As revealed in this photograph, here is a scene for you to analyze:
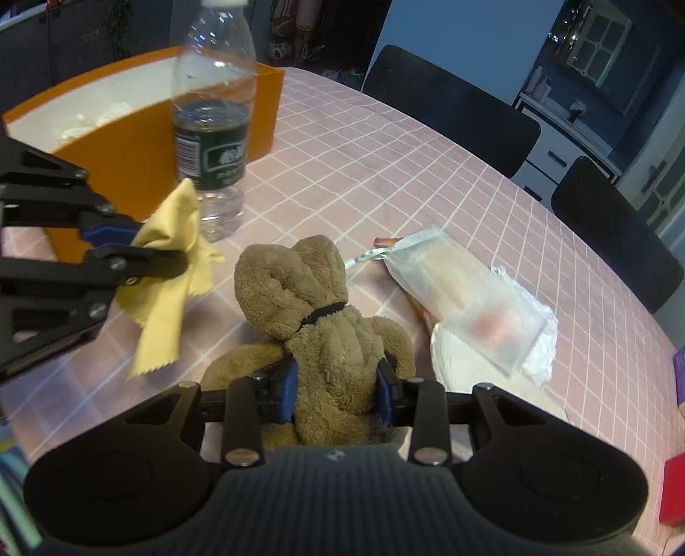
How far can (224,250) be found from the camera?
0.279m

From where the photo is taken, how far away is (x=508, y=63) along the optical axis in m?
1.202

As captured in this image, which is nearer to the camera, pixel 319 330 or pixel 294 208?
pixel 319 330

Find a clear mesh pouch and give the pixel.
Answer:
[463,295]

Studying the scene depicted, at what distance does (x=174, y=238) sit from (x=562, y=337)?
0.417 metres

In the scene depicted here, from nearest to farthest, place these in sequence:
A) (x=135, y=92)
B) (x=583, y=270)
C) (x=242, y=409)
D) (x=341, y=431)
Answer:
(x=242, y=409) → (x=341, y=431) → (x=135, y=92) → (x=583, y=270)

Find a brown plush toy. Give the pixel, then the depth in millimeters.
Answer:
(317, 308), 140 millimeters

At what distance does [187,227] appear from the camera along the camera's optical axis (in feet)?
0.479

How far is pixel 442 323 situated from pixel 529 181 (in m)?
1.852

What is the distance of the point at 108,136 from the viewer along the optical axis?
6.97 inches

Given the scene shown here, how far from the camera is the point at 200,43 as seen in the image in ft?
0.460

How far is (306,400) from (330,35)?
10.265 ft

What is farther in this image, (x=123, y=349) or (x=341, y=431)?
(x=123, y=349)

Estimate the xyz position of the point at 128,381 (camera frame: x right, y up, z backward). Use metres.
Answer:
(-0.149, -0.066, -0.188)

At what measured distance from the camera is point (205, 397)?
0.085 meters

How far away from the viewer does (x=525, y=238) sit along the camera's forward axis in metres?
0.436

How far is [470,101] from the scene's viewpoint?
55.7 cm

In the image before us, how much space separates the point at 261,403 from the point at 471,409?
0.061 metres

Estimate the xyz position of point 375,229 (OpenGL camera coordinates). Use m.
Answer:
(0.042, 0.066, -0.347)
